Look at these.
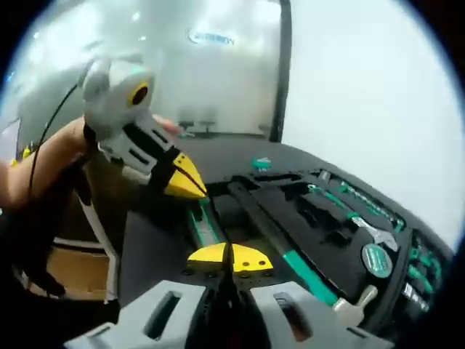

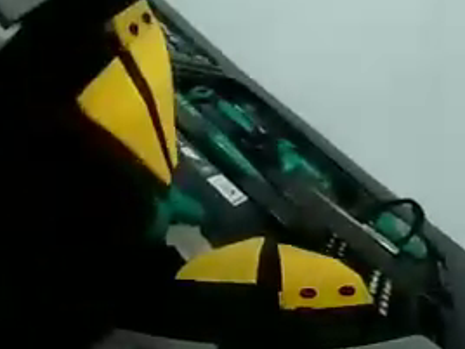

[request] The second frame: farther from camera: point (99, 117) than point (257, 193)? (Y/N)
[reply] N.
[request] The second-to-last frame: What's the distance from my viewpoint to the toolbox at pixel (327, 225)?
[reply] The toolbox at pixel (327, 225) sits about 156mm away.
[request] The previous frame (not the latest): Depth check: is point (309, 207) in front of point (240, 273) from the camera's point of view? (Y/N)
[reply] N.
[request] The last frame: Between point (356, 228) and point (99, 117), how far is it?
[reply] Looks like 213mm.
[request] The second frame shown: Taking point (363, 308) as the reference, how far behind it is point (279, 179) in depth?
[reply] It's 165mm farther away.
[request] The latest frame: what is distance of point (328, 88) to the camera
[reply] I'd estimate 564mm.
